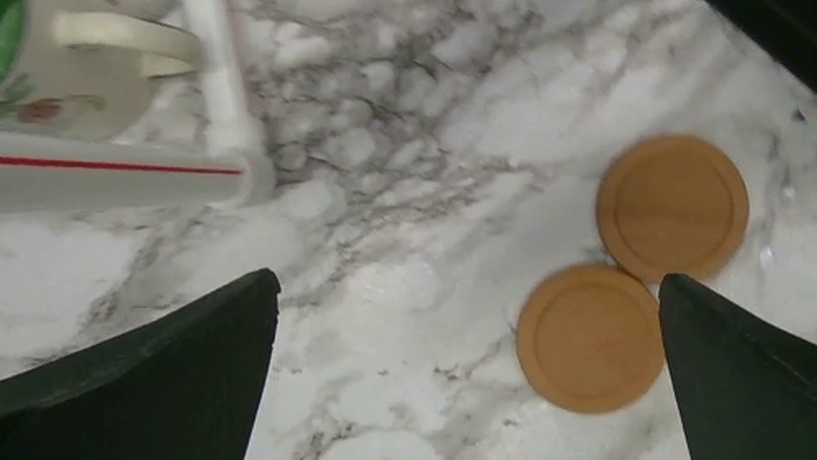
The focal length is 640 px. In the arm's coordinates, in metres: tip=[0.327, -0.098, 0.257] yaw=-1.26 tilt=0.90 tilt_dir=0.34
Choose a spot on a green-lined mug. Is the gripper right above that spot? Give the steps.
Green-lined mug: pixel (63, 64)
Where the gripper would land: (501, 248)
Gap right in the picture ≈ -0.211 m
Gap up in the picture ≈ 0.093 m
Picture right, in the arm's axes = (cos(yaw), sin(yaw)) = (cos(-1.26), sin(-1.26)) = (0.306, -0.952)
Picture up, in the arm's axes = (-sin(yaw), cos(yaw)) = (0.952, 0.306)
Move = gap right × picture right + gap up × picture up = -0.211 × (0.306, -0.952) + 0.093 × (0.952, 0.306) = (0.024, 0.229) m
New position = tip + move = (0.327, -0.098) + (0.024, 0.229) = (0.351, 0.131) m
Distance to move = √(0.024² + 0.229²) = 0.230 m
Lined up (within 0.02 m)? 0.230 ≥ 0.02, so no
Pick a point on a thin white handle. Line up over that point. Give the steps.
Thin white handle: pixel (172, 51)
Where the gripper would land: (501, 248)
Gap right in the picture ≈ -0.162 m
Gap up in the picture ≈ 0.103 m
Picture right, in the arm's axes = (cos(yaw), sin(yaw)) = (cos(-1.26), sin(-1.26)) = (0.306, -0.952)
Picture up, in the arm's axes = (-sin(yaw), cos(yaw)) = (0.952, 0.306)
Move = gap right × picture right + gap up × picture up = -0.162 × (0.306, -0.952) + 0.103 × (0.952, 0.306) = (0.048, 0.186) m
New position = tip + move = (0.327, -0.098) + (0.048, 0.186) = (0.375, 0.088) m
Distance to move = √(0.048² + 0.186²) = 0.192 m
Lined up already (within 0.02 m)? 0.192 ≥ 0.02, so no
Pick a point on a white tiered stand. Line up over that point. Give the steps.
White tiered stand: pixel (17, 171)
Where the gripper would land: (501, 248)
Gap right in the picture ≈ -0.132 m
Gap up in the picture ≈ 0.031 m
Picture right, in the arm's axes = (cos(yaw), sin(yaw)) = (cos(-1.26), sin(-1.26)) = (0.306, -0.952)
Picture up, in the arm's axes = (-sin(yaw), cos(yaw)) = (0.952, 0.306)
Move = gap right × picture right + gap up × picture up = -0.132 × (0.306, -0.952) + 0.031 × (0.952, 0.306) = (-0.011, 0.135) m
New position = tip + move = (0.327, -0.098) + (-0.011, 0.135) = (0.316, 0.037) m
Distance to move = √((-0.011)² + 0.135²) = 0.135 m
Lined up already (within 0.02 m)? 0.135 ≥ 0.02, so no
